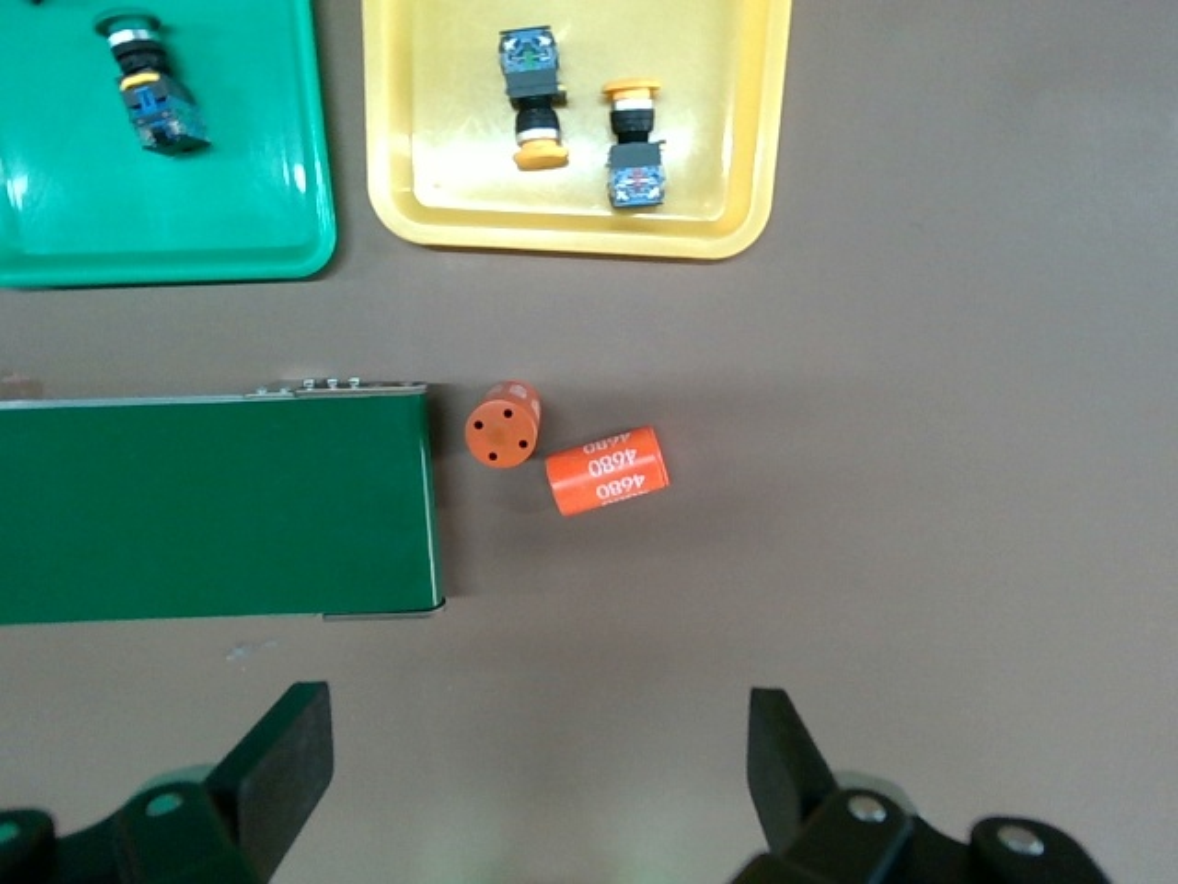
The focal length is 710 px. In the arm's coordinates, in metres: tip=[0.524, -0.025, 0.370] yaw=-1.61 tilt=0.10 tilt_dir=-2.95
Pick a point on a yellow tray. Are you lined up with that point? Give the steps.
Yellow tray: at (448, 185)
Spot straight below the gripper: (562, 420)
Error right in the image ~ -0.077 m
Error up in the image ~ 0.166 m
Image right, in the arm's axes = (cos(yaw), sin(yaw)) = (cos(-1.61), sin(-1.61)) = (-0.039, -0.999)
Image up, in the arm's axes = (-sin(yaw), cos(yaw)) = (0.999, -0.039)
Move = error right * image right + error up * image up = -0.077 * (-0.039, -0.999) + 0.166 * (0.999, -0.039) = (0.169, 0.070) m
Goal = tip + move = (0.524, -0.025) + (0.169, 0.070) = (0.693, 0.045) m
Distance to move = sqrt(0.169**2 + 0.070**2) = 0.183 m
Lined up (within 0.02 m)? 0.183 >= 0.02, so no
